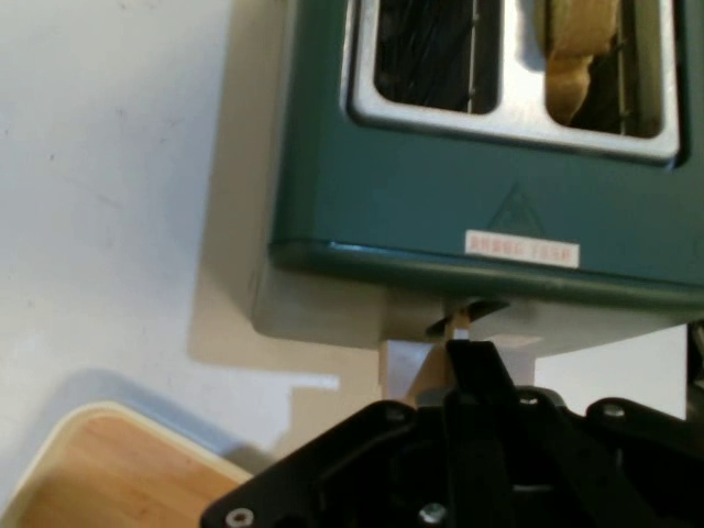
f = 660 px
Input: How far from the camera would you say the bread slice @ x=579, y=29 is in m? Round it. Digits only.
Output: 0.17
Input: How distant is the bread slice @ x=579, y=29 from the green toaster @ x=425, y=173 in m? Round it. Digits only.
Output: 0.05
